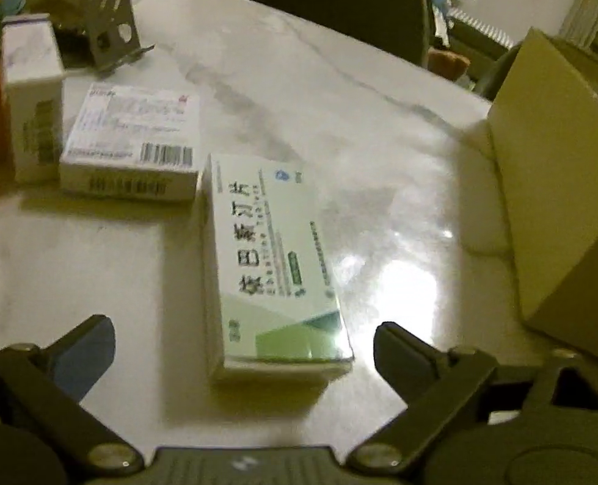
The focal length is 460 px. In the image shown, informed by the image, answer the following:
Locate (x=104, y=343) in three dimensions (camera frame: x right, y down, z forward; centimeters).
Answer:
(-5.3, 2.9, 11.6)

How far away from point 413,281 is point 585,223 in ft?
0.322

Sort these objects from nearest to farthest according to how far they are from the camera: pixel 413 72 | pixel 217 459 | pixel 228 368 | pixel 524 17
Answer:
pixel 217 459
pixel 228 368
pixel 413 72
pixel 524 17

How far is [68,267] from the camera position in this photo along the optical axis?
0.556ft

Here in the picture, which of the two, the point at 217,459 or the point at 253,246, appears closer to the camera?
the point at 217,459

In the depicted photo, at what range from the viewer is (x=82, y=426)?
0.214 feet

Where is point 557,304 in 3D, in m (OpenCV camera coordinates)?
(0.141, 0.035, 0.218)

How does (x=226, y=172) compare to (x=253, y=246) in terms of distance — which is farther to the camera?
(x=226, y=172)

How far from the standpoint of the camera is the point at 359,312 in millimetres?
206

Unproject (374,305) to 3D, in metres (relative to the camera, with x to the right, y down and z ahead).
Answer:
(0.036, 0.030, 0.211)

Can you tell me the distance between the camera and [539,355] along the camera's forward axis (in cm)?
22.5

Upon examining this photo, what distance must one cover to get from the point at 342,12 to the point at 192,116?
1.864ft

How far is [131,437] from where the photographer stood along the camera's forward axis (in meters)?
0.134

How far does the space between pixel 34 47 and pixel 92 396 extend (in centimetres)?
15.8

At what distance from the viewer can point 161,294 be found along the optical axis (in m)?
0.177

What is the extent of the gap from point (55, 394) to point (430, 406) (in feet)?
0.223

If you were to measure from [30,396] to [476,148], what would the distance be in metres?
0.384

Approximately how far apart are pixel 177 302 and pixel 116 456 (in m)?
0.120

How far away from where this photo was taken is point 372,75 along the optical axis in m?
0.414

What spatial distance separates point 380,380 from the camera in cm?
18.3

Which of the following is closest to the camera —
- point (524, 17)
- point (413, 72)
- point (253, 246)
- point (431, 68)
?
point (253, 246)

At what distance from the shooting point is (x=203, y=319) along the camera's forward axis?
0.176 metres

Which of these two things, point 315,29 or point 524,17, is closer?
point 315,29
